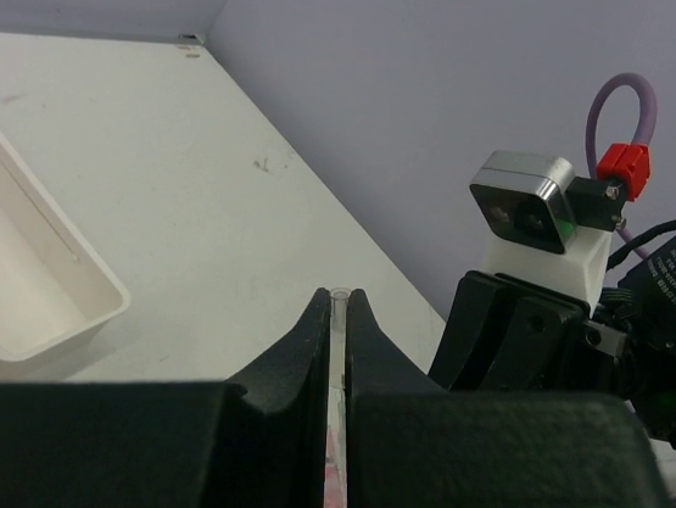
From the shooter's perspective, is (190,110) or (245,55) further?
(245,55)

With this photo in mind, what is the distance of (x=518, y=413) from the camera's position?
0.035 m

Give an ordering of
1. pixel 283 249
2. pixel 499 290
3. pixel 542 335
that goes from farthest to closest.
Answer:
pixel 283 249, pixel 499 290, pixel 542 335

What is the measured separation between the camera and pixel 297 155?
0.774 m

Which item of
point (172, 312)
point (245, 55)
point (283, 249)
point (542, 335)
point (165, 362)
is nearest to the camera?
point (542, 335)

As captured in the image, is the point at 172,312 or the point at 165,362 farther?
the point at 172,312

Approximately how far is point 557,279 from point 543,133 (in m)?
0.484

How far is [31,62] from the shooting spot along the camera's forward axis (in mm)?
553

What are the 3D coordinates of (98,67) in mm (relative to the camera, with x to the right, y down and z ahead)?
(-306, -239, 615)

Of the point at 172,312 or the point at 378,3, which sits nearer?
the point at 172,312

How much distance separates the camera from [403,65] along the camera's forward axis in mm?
693

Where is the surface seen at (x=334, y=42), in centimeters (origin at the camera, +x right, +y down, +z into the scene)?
(-0.5, -33.3, 73.9)

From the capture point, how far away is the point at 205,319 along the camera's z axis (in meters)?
0.480

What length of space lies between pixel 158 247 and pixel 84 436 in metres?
0.494

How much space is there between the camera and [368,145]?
0.761 m

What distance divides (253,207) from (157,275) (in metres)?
0.182

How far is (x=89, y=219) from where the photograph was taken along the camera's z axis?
1.550 feet

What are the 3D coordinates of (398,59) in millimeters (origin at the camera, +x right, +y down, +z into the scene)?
(91, -290, 695)

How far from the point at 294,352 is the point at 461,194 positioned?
2.134ft

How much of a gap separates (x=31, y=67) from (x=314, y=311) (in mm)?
587

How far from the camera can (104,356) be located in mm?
402

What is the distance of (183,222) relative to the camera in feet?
1.777

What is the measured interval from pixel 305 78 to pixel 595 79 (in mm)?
438
